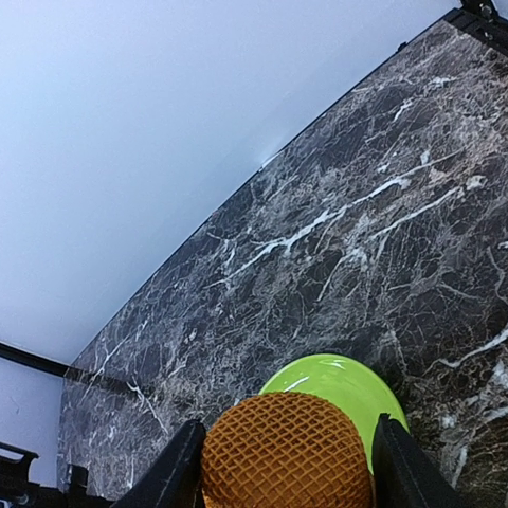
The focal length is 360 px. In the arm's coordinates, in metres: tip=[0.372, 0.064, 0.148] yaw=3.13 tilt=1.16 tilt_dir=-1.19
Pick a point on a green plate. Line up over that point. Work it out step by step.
Green plate: pixel (336, 378)
Going straight down, the gripper lands at: (291, 438)
Offset right in the picture ~ -0.076 m (measured parallel to the ground, though from here the point appears right of the landing spot)
Offset up in the picture ~ 0.052 m
Picture right, in the arm's axes = (cos(yaw), sin(yaw)) = (cos(3.13), sin(3.13)) = (-1.000, 0.012)
Picture up, in the arm's axes = (-sin(yaw), cos(yaw)) = (-0.012, -1.000)
Move = offset right * picture right + offset up * picture up = -0.076 * (-1.000, 0.012) + 0.052 * (-0.012, -1.000) = (0.075, -0.053) m
Target = tip + move = (0.372, 0.064) + (0.075, -0.053) = (0.447, 0.011) m
Length of the move = sqrt(0.075**2 + (-0.053)**2) = 0.092 m
Lined up already (within 0.02 m)? 0.092 >= 0.02, so no
